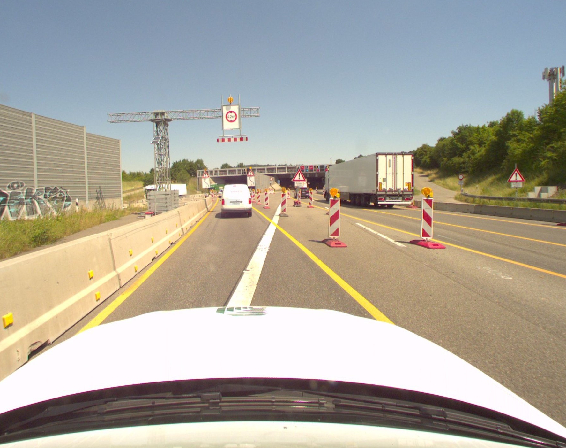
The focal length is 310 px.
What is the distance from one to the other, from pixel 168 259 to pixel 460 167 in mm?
76444

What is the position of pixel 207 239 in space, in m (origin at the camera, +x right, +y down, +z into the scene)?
(-2.47, 0.49, 9.66)

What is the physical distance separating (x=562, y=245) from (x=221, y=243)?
9.05 meters

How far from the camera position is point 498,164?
60663 millimetres

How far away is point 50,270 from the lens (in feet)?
10.5

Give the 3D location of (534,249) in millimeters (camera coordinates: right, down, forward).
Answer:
(5945, 547, 8641)

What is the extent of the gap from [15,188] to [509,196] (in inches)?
1537

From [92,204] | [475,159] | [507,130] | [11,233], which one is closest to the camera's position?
[11,233]

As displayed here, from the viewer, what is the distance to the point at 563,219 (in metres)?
15.2

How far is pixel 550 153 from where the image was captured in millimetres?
33613

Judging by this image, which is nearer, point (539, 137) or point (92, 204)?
point (92, 204)

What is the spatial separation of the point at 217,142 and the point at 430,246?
577 inches

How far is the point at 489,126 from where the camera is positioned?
72.8 metres

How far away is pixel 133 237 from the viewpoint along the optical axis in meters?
5.79

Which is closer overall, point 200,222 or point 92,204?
point 200,222

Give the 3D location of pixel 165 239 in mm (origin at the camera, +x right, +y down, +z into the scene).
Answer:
(-3220, 420, 8060)

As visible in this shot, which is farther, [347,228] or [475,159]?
[475,159]

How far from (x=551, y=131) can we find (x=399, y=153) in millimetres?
27650

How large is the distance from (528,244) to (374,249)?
4.44 m

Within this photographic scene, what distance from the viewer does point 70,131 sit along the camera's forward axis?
1745 cm

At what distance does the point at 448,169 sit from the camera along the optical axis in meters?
83.6

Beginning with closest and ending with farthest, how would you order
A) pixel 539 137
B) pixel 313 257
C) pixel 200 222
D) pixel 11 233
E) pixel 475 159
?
1. pixel 313 257
2. pixel 11 233
3. pixel 200 222
4. pixel 539 137
5. pixel 475 159

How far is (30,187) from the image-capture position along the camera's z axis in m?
14.8
